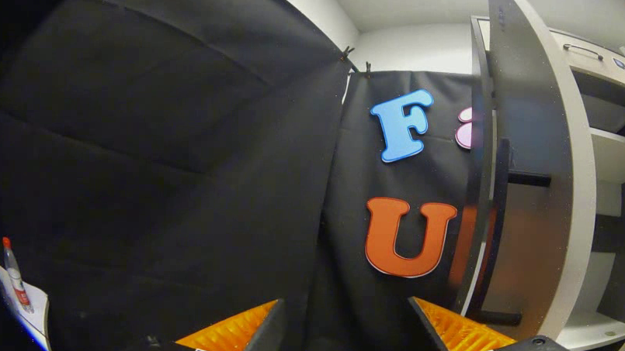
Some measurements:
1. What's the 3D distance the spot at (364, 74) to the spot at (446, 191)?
Approximately 0.725 m.
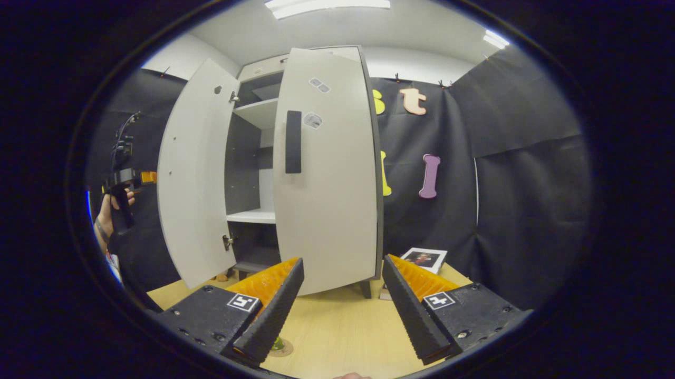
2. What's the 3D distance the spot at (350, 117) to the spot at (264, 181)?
Approximately 0.538 m.
